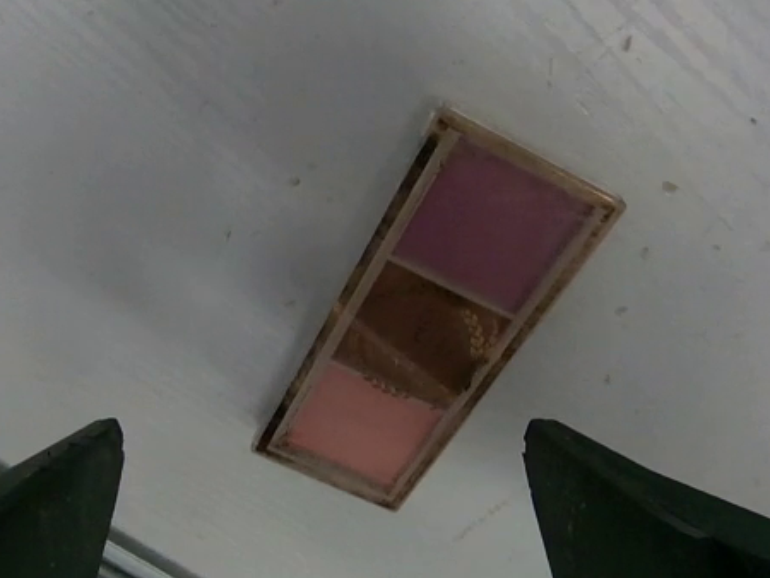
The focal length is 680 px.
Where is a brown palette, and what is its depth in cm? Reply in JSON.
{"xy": [488, 228], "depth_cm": 15.3}
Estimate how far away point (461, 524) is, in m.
0.20
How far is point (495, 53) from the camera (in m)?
0.14
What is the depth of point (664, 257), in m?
0.15
